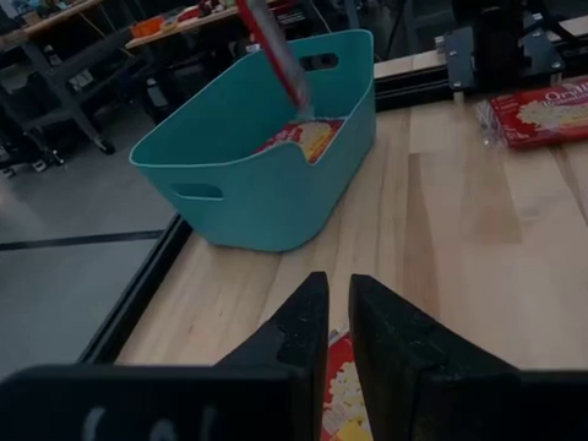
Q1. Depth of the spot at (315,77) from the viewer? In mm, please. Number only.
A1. 516

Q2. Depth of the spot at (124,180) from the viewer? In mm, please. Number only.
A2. 2734

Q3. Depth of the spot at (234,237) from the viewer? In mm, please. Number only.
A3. 393

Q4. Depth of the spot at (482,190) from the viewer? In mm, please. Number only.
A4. 363

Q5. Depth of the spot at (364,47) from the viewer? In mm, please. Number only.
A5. 458

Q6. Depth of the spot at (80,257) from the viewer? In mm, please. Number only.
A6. 2151

